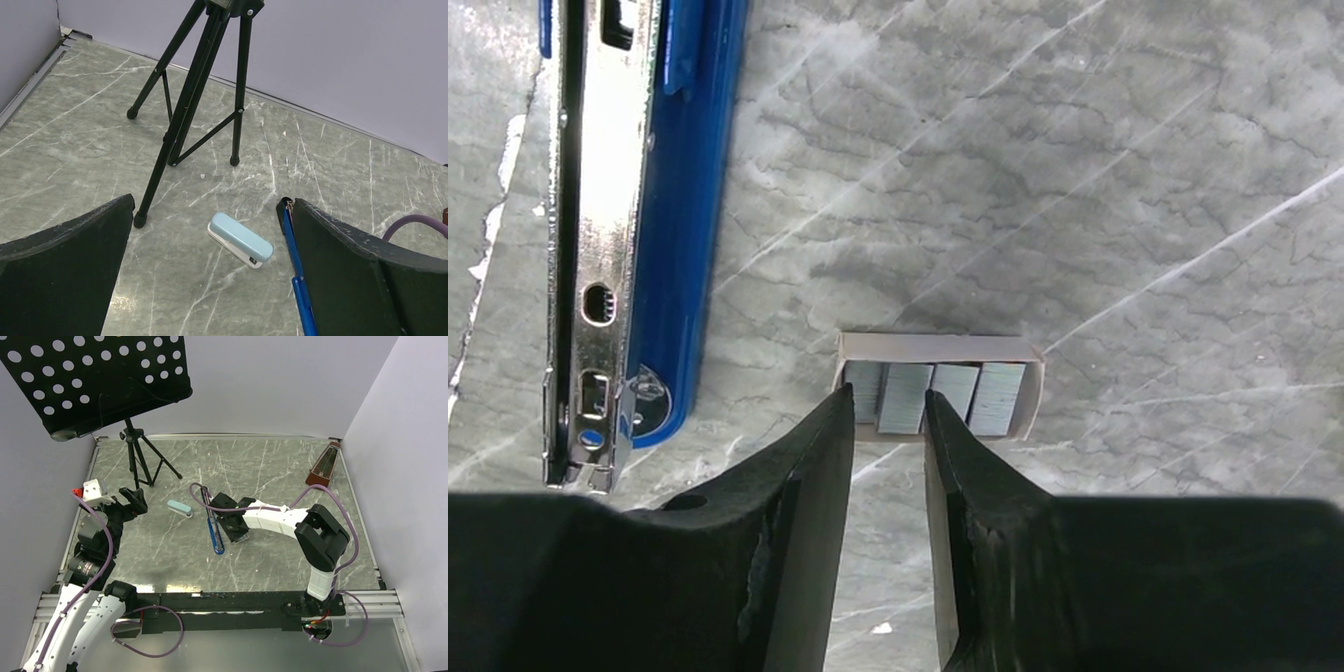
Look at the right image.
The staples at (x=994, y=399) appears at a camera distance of 15.7 cm.
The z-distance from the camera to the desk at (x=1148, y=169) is 13.9 cm.
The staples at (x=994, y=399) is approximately 1.2 cm in width.
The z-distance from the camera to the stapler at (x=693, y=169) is 12.0 cm.
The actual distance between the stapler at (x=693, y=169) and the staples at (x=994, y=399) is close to 9.7 cm.
